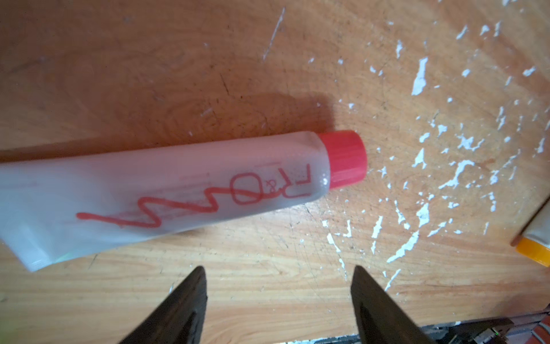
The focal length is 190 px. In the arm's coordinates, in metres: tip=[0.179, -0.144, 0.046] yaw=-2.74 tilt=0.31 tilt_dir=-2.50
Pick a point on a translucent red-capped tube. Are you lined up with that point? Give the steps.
Translucent red-capped tube: at (166, 197)
Spot straight below the gripper: (262, 234)
Gap right in the picture: about -0.041 m
Gap up in the picture: about 0.046 m
Picture right, in the arm's axes = (cos(yaw), sin(yaw)) = (cos(-2.74), sin(-2.74)) = (-0.920, -0.391)
Picture up, in the arm's axes = (-sin(yaw), cos(yaw)) = (0.391, -0.920)
Move = gap right * picture right + gap up * picture up = -0.041 * (-0.920, -0.391) + 0.046 * (0.391, -0.920) = (0.056, -0.026) m
Goal = tip + move = (0.179, -0.144) + (0.056, -0.026) = (0.235, -0.170) m
Length of the move = sqrt(0.056^2 + (-0.026)^2) = 0.062 m
Lined up (within 0.02 m)? 0.062 >= 0.02, so no
